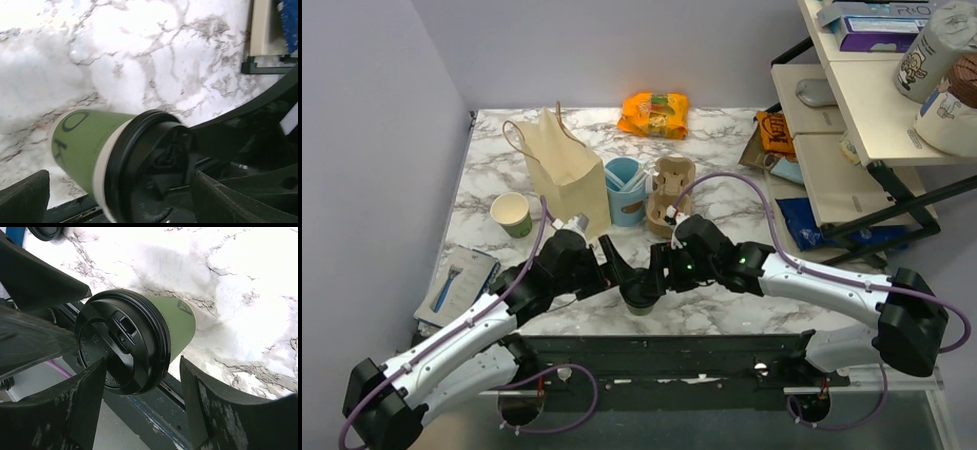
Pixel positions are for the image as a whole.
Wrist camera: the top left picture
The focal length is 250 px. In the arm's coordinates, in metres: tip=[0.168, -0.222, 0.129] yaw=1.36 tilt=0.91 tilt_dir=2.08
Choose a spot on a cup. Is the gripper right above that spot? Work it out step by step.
Cup: at (92, 155)
Spot straight below the gripper: (109, 170)
Error right in the picture ≈ 0.002 m
Error up in the picture ≈ 0.004 m
Picture right, in the arm's axes = (cos(yaw), sin(yaw)) = (cos(1.36), sin(1.36)) = (0.209, 0.978)
Picture up, in the arm's axes = (-sin(yaw), cos(yaw)) = (-0.978, 0.209)
Move = error right × picture right + error up × picture up = 0.002 × (0.209, 0.978) + 0.004 × (-0.978, 0.209) = (-0.003, 0.003) m
Target = tip + move = (0.168, -0.222) + (-0.003, 0.003) = (0.165, -0.219) m
Distance to move = √((-0.003)² + 0.003²) = 0.004 m
Lined up (within 0.02 m)? 0.004 < 0.02, so yes
